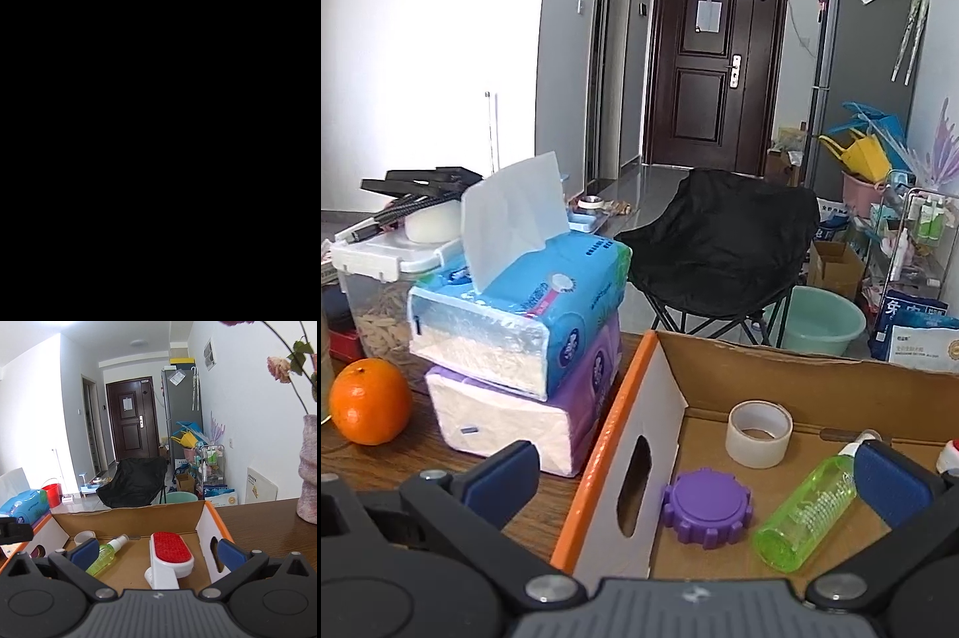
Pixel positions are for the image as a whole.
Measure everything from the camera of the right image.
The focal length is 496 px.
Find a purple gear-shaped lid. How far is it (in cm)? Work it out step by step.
Location: (706, 505)
Edge pixels: (664, 497), (750, 519)
Size in pixels = √((750 - 664)² + (519 - 497)²) = 89 px
True size ≈ 5.2 cm
Depth = focal length · true size / size in pixels = 496 · 5.2 / 89 = 29.0 cm
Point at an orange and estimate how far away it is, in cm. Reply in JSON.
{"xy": [368, 401], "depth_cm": 27.6}
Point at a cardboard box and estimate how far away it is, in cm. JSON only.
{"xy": [628, 410], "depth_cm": 26.8}
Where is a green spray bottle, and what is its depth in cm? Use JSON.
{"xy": [810, 508], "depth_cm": 25.9}
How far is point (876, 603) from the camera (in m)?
0.057
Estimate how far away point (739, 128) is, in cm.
426.3
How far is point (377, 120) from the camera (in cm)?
235.6
